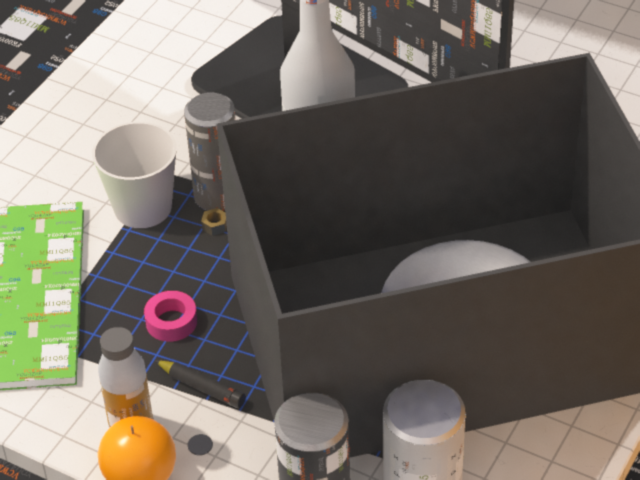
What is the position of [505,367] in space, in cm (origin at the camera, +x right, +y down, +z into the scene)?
(17.4, 11.9, 161.0)

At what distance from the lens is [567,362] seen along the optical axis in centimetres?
162.9

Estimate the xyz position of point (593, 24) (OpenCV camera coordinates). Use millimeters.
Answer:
(332, -262, 2091)

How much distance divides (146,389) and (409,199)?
13.97 inches

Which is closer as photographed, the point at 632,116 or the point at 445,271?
the point at 445,271

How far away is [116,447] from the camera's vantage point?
62.56 inches

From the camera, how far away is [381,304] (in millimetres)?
1503

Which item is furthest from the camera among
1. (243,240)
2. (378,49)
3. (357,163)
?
(378,49)

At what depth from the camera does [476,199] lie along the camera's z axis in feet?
5.965

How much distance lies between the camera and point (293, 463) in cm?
153.2

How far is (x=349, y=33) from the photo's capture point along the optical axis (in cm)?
189.1

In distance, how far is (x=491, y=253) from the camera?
1.782 m

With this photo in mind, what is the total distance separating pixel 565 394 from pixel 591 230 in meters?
0.220

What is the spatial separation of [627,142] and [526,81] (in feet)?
0.428

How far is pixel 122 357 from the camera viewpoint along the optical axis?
1.586 meters

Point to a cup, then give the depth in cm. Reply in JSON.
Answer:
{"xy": [137, 159], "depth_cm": 188.9}

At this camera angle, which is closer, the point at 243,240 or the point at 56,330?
the point at 243,240

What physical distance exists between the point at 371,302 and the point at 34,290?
1.493 feet
